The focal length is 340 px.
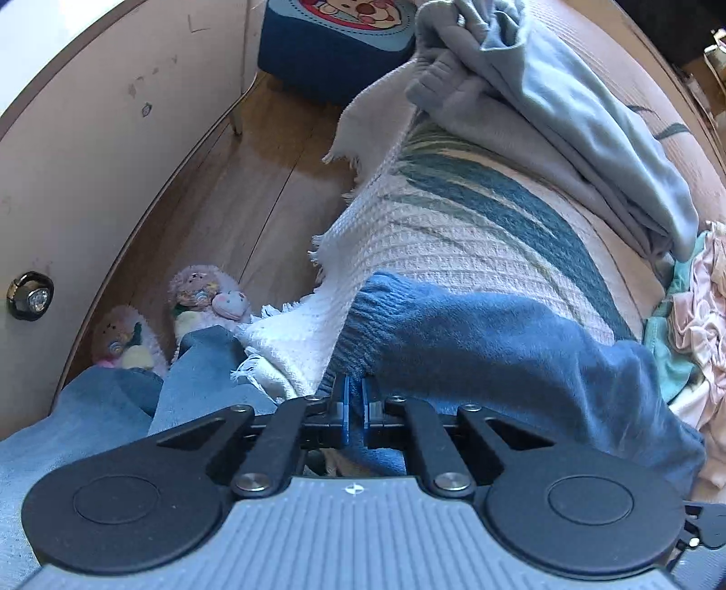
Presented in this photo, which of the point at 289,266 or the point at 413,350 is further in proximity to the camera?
the point at 289,266

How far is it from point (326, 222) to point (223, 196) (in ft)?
0.623

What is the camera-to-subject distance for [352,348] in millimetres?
161

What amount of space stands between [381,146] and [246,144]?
1.090 feet

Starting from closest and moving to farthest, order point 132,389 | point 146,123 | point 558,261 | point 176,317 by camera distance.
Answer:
point 558,261
point 146,123
point 132,389
point 176,317

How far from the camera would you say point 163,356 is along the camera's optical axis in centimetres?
42.9

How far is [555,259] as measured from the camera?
0.647 ft

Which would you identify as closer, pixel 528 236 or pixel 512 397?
pixel 512 397

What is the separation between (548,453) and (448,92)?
235mm

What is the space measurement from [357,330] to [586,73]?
1.052 ft

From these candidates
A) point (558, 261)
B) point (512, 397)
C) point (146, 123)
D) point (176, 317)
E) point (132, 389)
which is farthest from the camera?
point (176, 317)

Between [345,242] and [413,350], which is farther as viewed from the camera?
[345,242]

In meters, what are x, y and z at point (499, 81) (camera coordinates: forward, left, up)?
(0.185, -0.104, 0.156)

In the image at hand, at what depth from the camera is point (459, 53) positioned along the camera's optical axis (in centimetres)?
19.2

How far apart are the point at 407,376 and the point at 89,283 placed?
31.2 centimetres

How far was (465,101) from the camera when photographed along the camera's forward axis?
0.203 metres

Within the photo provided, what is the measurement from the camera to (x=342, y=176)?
60.3cm

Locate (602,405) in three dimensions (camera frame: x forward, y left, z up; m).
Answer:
(0.153, -0.147, -0.060)

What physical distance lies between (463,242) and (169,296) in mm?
411

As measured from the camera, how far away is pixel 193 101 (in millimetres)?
274

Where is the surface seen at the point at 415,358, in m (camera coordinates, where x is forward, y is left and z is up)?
(0.153, -0.029, -0.025)

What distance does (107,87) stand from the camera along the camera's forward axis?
15.1cm

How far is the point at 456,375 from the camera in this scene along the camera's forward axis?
150 millimetres
